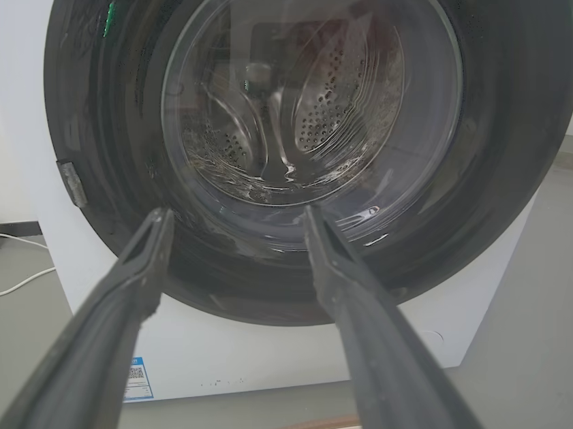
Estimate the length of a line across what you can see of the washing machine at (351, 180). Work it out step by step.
Real span ≈ 53.4 cm
Edges: (25, 180), (540, 180)
Apparent span = 540 - 25 = 515 px
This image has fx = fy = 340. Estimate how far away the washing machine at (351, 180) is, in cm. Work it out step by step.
Distance from the camera = focal length · real span / apparent span = 340 · 53.4 / 515 = 35.3 cm
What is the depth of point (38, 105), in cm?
31.0
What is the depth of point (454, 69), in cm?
32.4
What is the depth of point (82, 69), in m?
0.276
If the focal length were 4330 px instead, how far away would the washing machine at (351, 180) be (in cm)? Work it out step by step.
Distance from the camera = focal length · real span / apparent span = 4330 · 53.4 / 515 = 449.0 cm
